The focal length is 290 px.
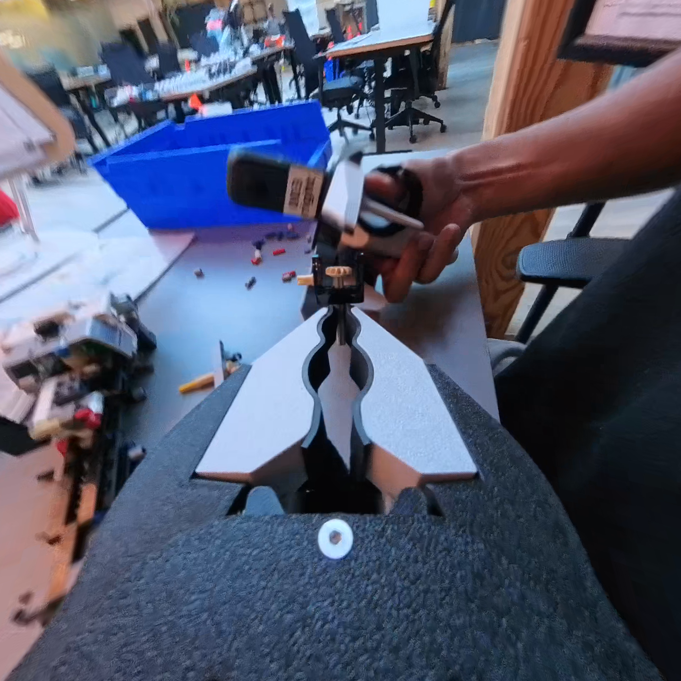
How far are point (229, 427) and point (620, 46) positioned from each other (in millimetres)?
614

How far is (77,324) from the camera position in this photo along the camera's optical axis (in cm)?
21.2

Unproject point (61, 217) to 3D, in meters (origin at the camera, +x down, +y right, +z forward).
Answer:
(-1.060, -2.413, 2.471)

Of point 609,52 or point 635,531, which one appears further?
point 609,52

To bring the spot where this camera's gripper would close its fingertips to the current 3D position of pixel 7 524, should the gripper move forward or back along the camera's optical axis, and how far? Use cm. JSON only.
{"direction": "forward", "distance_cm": 3.1}

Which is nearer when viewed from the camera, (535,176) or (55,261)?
(535,176)

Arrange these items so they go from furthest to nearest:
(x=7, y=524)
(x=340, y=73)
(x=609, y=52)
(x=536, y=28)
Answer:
1. (x=340, y=73)
2. (x=536, y=28)
3. (x=609, y=52)
4. (x=7, y=524)

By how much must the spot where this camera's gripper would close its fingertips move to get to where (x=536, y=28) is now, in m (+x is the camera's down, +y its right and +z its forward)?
(-0.513, 0.332, 0.331)

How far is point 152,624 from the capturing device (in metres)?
0.041

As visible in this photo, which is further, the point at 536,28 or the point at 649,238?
the point at 536,28

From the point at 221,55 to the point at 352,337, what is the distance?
15.066ft

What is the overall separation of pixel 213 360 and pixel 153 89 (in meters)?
3.544

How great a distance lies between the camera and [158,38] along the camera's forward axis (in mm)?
4633

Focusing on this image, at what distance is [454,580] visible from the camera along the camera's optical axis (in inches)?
1.77

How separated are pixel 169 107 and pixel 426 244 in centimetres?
372.6

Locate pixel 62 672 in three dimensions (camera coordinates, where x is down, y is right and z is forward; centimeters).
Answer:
(4.4, -3.7, 3.8)

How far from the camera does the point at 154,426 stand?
0.219 metres

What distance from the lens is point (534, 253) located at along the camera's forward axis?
1.219 ft

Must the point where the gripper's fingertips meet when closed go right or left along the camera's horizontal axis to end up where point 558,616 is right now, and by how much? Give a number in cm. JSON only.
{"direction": "right", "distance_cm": 3.2}

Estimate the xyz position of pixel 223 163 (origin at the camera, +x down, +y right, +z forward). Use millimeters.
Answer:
(-222, -147, 358)

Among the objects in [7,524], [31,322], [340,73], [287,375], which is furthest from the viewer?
[340,73]

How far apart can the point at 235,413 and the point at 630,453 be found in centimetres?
18.1

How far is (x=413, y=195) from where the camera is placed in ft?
0.720

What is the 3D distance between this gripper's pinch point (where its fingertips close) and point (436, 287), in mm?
166

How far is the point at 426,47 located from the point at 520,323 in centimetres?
221.7

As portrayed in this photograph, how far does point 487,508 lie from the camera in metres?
0.058

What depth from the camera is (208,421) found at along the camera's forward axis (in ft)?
0.250
